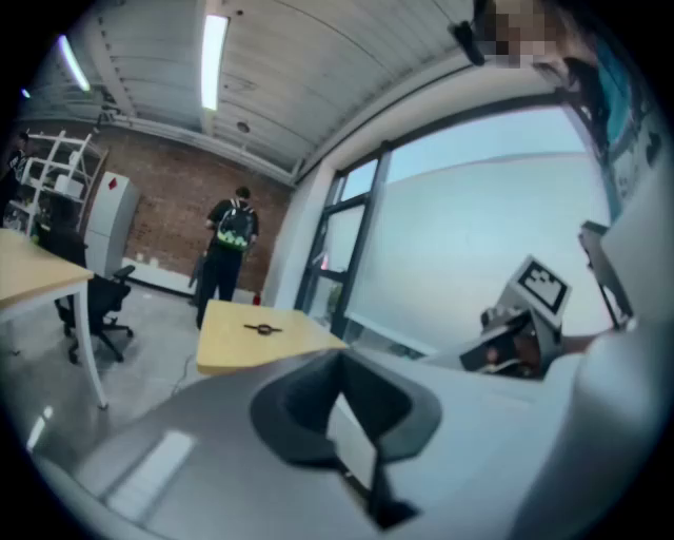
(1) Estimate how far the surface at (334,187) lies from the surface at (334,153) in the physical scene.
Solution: Approx. 0.49 meters.
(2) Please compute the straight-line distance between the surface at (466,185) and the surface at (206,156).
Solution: Approx. 3.68 meters.
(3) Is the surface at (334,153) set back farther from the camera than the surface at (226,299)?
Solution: Yes.
